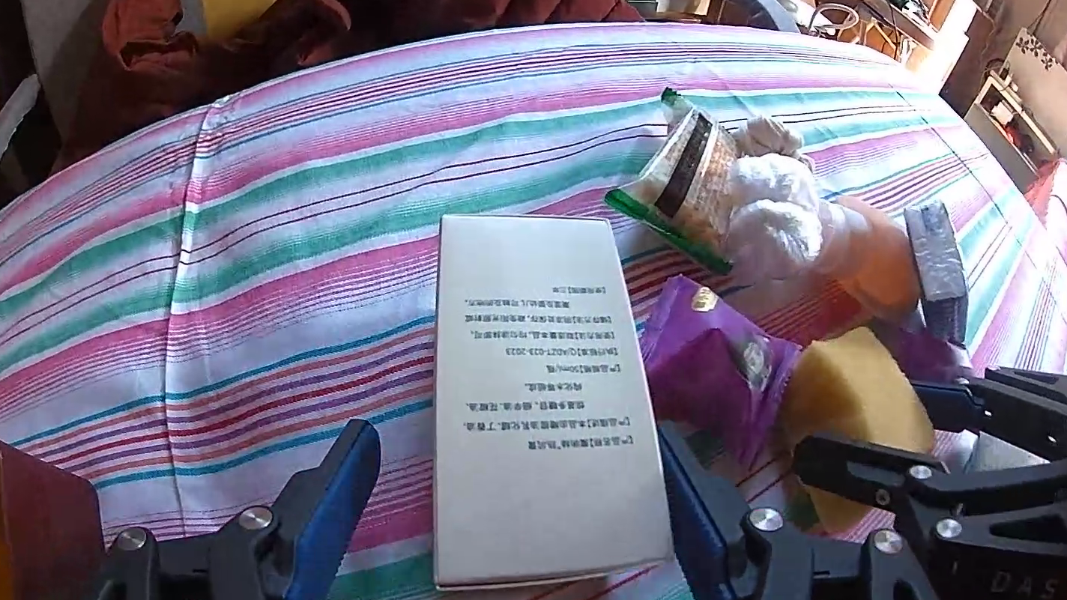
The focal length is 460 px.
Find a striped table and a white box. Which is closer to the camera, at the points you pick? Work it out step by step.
Striped table: at (295, 243), depth ≈ 18.7 cm
White box: at (542, 401), depth ≈ 10.1 cm
Depths: 10.1 < 18.7
Closer: white box
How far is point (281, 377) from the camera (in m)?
0.153
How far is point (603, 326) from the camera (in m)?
0.114
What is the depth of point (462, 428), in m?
0.096
